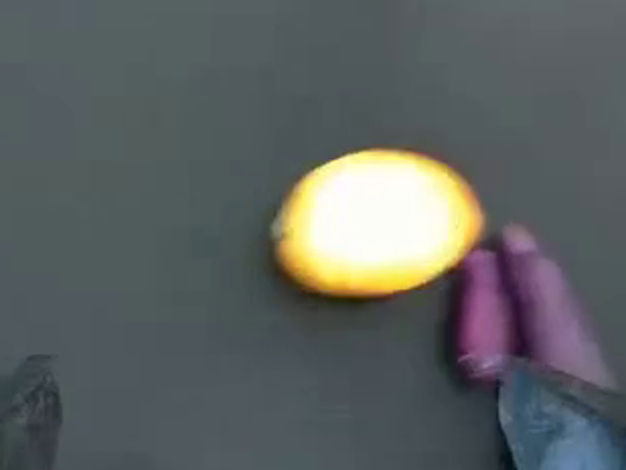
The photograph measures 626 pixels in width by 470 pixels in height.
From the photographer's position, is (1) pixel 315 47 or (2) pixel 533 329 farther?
(1) pixel 315 47

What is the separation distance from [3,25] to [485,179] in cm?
24.1

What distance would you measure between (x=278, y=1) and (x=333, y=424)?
0.213 m

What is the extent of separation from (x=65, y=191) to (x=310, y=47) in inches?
5.80

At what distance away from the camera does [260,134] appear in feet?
1.007

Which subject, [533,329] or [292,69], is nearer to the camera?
[533,329]

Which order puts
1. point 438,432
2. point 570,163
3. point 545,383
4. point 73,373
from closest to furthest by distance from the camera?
1. point 545,383
2. point 73,373
3. point 438,432
4. point 570,163

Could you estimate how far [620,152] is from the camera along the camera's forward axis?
1.280 feet

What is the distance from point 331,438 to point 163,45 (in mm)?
193

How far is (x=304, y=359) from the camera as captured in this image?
272mm

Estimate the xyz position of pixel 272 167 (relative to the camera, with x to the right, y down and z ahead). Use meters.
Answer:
(-0.019, -0.031, 0.302)

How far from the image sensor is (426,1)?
15.08 inches

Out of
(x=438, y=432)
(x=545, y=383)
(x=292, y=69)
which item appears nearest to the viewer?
(x=545, y=383)

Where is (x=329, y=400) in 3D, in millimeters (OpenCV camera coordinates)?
(6, 68, 268)

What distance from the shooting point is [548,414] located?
0.316 ft

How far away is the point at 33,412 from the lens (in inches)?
3.35

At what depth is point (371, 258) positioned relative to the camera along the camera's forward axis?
0.821 feet

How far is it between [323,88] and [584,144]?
0.500 ft

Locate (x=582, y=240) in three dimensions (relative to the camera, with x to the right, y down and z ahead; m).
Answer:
(0.135, 0.003, 0.353)

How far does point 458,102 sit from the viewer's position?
36.0cm

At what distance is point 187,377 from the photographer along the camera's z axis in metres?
0.250

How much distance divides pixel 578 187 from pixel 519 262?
8.1 cm

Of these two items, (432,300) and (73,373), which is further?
(432,300)
